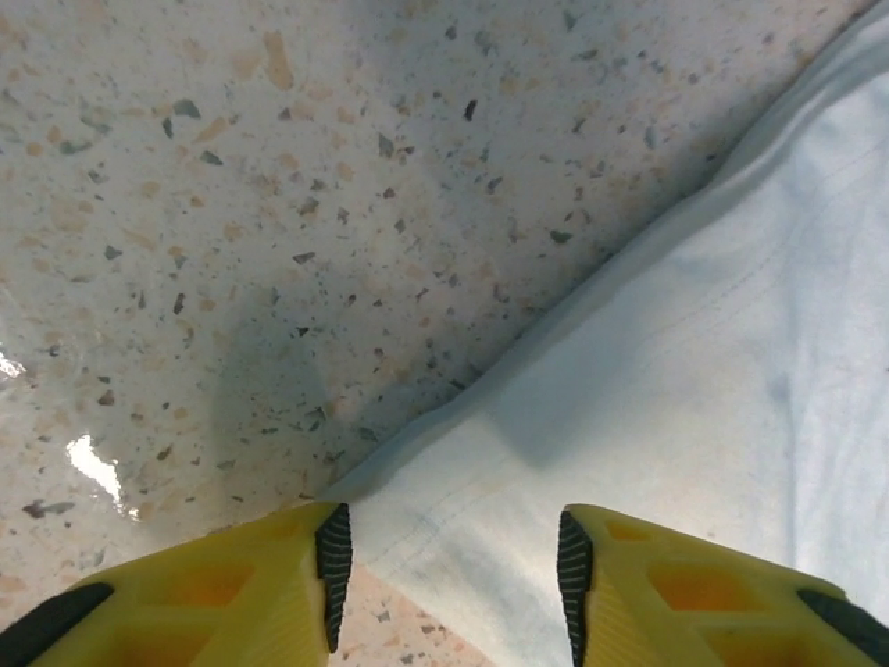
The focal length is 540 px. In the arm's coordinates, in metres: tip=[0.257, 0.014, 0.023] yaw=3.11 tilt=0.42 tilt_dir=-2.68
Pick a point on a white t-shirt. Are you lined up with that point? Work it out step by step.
White t-shirt: pixel (695, 389)
Spot straight below the gripper: (426, 490)
Error right in the picture ≈ 0.062 m
Error up in the picture ≈ 0.014 m
Picture right, in the arm's axes = (cos(yaw), sin(yaw)) = (cos(3.11), sin(3.11)) = (-1.000, 0.032)
Picture up, in the arm's axes = (-sin(yaw), cos(yaw)) = (-0.032, -1.000)
Move = error right × picture right + error up × picture up = 0.062 × (-1.000, 0.032) + 0.014 × (-0.032, -1.000) = (-0.062, -0.012) m
Target = tip + move = (0.257, 0.014) + (-0.062, -0.012) = (0.195, 0.002) m
Length of the move = √((-0.062)² + (-0.012)²) = 0.063 m
Lined up (within 0.02 m)? 0.063 ≥ 0.02, so no
